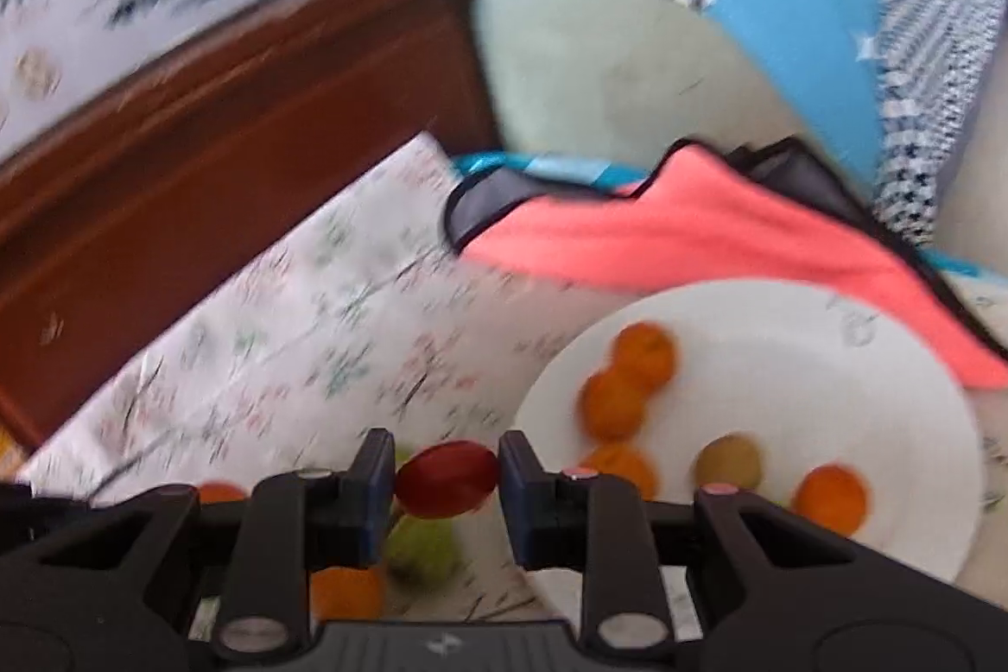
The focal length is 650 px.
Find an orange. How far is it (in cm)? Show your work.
Position in the image: (645, 351)
Edges: (620, 332), (673, 377)
Apparent size = √((673 - 620)² + (377 - 332)²) = 70 px
Actual size ≈ 3.2 cm
Depth = focal length · actual size / apparent size = 650 · 3.2 / 70 = 29.7 cm
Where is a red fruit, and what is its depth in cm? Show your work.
Position in the image: (448, 478)
Edges: (435, 446), (458, 514)
Apparent size = √((458 - 435)² + (514 - 446)²) = 72 px
Actual size ≈ 1.6 cm
Depth = focal length · actual size / apparent size = 650 · 1.6 / 72 = 14.4 cm
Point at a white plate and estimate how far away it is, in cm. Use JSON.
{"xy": [798, 366], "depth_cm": 26.8}
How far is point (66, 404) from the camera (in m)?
0.371
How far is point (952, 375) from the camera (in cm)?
22.7
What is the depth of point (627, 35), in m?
0.399
